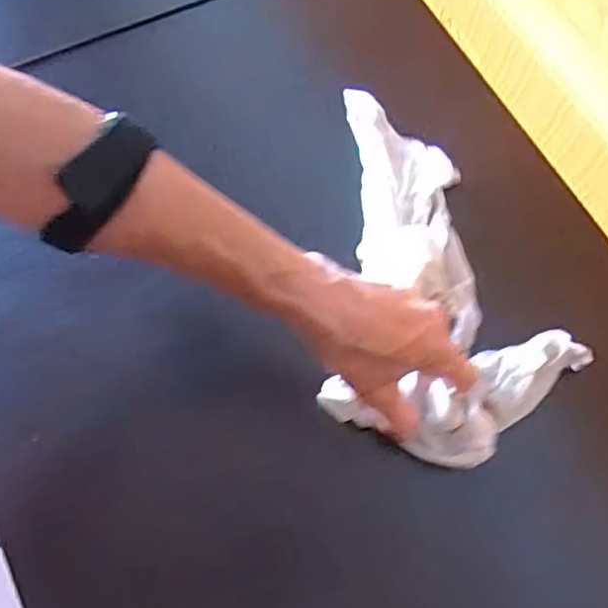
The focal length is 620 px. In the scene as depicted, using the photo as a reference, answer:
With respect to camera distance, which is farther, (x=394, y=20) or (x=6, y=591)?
(x=6, y=591)

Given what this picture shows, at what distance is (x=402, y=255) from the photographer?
0.46 metres

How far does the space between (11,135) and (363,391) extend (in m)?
0.23

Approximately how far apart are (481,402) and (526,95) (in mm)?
275

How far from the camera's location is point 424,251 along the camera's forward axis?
0.45 metres

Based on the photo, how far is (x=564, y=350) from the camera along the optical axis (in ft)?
1.47

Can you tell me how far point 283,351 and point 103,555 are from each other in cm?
27.4

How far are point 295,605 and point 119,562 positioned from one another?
177mm

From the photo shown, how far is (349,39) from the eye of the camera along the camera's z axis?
629 mm

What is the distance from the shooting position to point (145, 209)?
294 millimetres

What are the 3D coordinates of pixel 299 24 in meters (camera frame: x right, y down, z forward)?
(-0.005, -0.279, 0.621)

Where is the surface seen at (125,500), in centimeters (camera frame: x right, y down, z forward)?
(-17.7, 19.5, 62.1)

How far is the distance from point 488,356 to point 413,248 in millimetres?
94

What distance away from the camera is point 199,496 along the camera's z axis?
62.5 cm

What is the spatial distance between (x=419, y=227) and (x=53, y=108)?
27.5 centimetres

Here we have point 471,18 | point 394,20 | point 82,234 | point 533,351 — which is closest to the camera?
point 82,234

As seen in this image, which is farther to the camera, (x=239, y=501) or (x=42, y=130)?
(x=239, y=501)

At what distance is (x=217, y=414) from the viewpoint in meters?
0.59

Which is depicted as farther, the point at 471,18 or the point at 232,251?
the point at 471,18

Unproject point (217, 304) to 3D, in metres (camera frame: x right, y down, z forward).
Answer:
(-0.074, 0.001, 0.540)

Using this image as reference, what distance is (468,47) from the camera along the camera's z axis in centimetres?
57.3

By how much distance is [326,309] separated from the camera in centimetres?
33.6

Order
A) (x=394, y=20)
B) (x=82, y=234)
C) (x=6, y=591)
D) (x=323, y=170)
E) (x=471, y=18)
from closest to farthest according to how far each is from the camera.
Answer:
(x=82, y=234) → (x=471, y=18) → (x=394, y=20) → (x=323, y=170) → (x=6, y=591)
